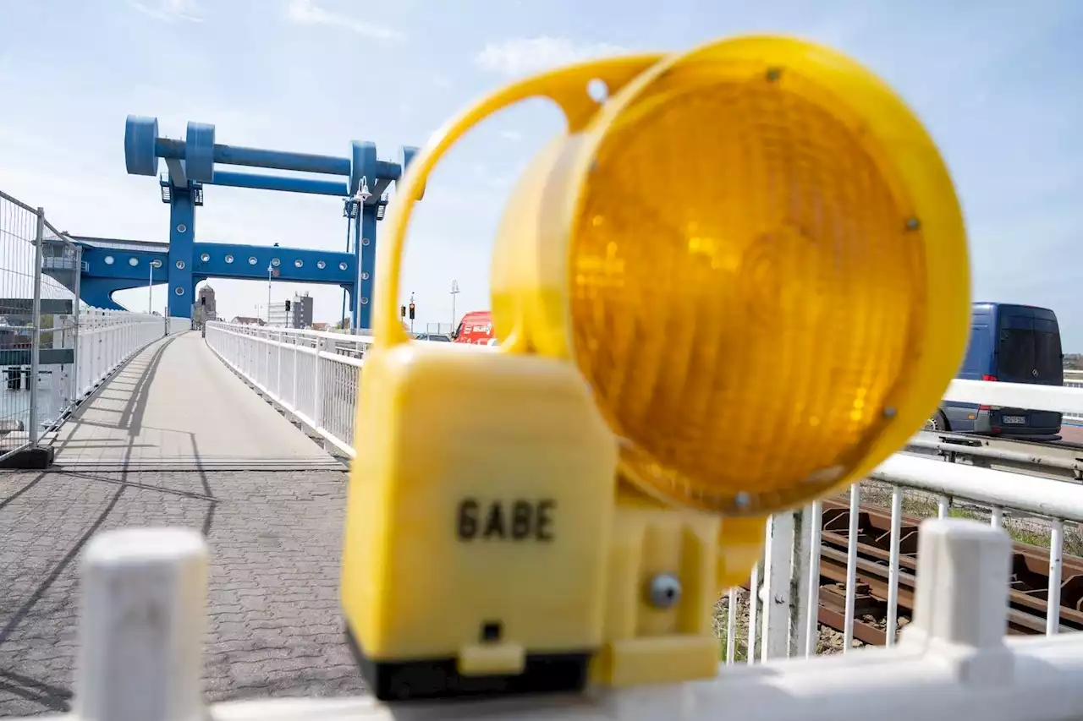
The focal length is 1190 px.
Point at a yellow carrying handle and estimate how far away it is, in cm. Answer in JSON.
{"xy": [455, 129], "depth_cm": 47.3}
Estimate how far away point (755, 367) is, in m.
0.479
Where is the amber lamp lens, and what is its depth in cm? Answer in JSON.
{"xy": [744, 290], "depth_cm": 47.6}
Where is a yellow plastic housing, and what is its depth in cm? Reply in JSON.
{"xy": [645, 368], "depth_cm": 47.5}
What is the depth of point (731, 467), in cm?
48.3
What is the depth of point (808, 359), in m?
0.481
